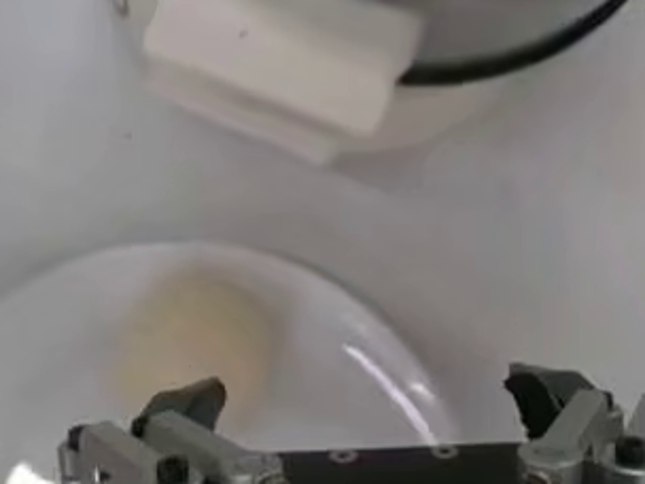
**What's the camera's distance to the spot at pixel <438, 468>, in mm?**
around 158 millimetres

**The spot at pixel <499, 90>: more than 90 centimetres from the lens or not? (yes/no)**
no

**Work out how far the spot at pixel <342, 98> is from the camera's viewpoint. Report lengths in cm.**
around 23.2 centimetres

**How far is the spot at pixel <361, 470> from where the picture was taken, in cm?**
around 15.9 centimetres

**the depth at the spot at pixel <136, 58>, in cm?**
around 42.0 centimetres

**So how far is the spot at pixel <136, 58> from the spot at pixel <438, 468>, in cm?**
around 33.6 centimetres

